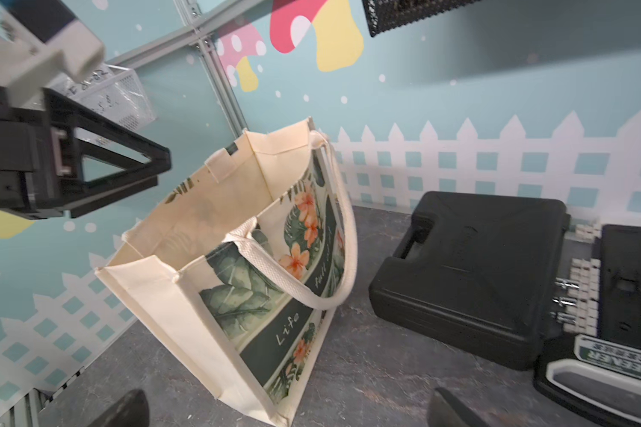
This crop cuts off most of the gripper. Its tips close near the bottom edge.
### How far is it from the fingertips to the canvas bag located at column 231, row 271?
18.1cm.

